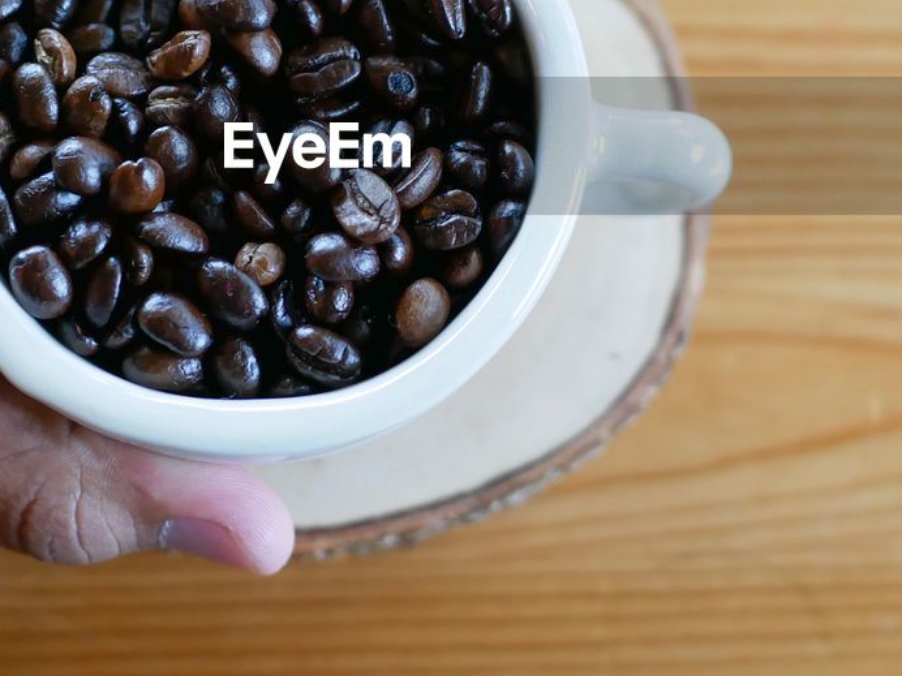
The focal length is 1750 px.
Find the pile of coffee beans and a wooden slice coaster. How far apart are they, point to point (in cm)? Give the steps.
Pile of coffee beans: at (278, 61), depth ≈ 24.2 cm
Wooden slice coaster: at (555, 345), depth ≈ 29.3 cm
Gap in the image plane ≈ 6.2 cm
Depth gap = 29.3 - 24.2 = 5.1 cm
Straight-line distance = √(gap in the image plane² + depth gap²) = √(6.2² + 5.1²) = 8.0 cm
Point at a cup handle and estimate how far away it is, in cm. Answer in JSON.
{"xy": [656, 162], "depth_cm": 24.5}
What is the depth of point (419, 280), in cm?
23.6
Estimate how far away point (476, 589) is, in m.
0.306
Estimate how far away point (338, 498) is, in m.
0.284
